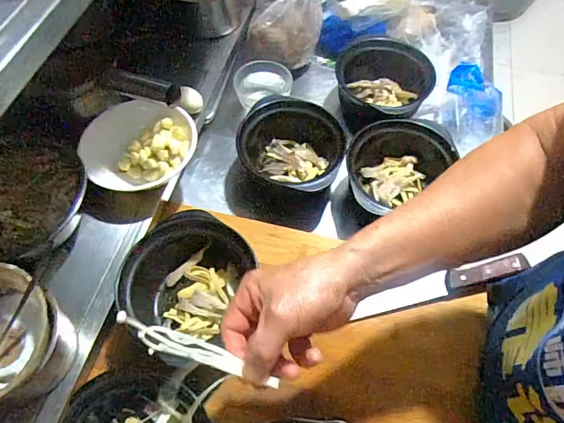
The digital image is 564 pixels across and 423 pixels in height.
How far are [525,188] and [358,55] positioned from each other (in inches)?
18.59

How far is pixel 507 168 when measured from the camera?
374 millimetres

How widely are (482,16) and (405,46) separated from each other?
151 mm

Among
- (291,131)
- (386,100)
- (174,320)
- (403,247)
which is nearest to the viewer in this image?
(403,247)

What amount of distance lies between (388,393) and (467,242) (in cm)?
25.2

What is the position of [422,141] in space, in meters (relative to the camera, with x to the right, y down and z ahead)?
(0.221, -0.111, 0.675)

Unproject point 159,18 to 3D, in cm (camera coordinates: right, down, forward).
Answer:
(-21.0, -33.2, 73.4)

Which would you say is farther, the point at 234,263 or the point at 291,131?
the point at 291,131

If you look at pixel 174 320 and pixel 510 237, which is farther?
pixel 174 320

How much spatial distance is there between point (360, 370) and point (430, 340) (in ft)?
0.337

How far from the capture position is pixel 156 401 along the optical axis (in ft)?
1.643

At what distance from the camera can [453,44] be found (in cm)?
81.5

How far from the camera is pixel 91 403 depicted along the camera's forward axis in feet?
1.639

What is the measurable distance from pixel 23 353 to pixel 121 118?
36.5 cm

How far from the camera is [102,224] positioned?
1.995 ft

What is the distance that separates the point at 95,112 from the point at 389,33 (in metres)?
0.541

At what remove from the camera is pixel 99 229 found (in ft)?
1.992

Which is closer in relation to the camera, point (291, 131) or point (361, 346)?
point (361, 346)

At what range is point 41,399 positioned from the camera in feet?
1.688

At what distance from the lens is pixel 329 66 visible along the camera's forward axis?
0.864 metres

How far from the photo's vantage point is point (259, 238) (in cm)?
62.7

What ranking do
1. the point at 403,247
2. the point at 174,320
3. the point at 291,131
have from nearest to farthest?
the point at 403,247
the point at 174,320
the point at 291,131

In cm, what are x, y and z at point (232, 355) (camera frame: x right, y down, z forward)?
(-4.2, 12.2, 36.2)
